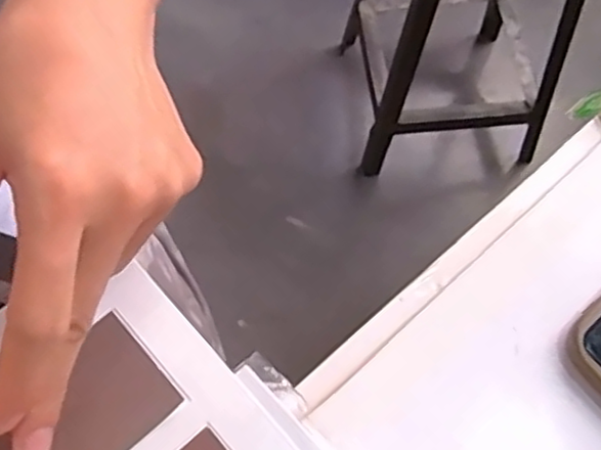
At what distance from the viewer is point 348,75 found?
1.357 metres

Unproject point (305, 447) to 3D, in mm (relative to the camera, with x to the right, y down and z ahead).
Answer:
(2, 83, 263)

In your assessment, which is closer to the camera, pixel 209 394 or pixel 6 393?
pixel 6 393

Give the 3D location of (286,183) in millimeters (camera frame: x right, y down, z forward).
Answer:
(-26, -71, 1226)

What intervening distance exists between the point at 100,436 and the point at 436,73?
3.975 ft

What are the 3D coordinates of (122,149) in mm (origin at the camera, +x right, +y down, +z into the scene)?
(-57, -24, 227)

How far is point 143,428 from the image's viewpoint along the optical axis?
264 mm

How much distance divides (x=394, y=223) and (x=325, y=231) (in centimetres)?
11.7

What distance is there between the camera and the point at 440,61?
1368 mm

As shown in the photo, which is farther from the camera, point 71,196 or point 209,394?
point 209,394

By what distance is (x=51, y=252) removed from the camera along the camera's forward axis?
211 mm

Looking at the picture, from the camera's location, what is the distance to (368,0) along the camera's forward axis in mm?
1203

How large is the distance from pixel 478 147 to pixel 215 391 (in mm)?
1126

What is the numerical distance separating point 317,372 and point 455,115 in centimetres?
85.3

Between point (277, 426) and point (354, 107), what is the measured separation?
1109 mm

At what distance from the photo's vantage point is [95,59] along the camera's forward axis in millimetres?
236

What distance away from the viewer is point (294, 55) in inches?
56.20

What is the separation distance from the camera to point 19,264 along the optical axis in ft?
0.690

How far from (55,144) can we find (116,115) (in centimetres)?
2.6

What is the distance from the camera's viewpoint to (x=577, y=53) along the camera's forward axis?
135.3 cm
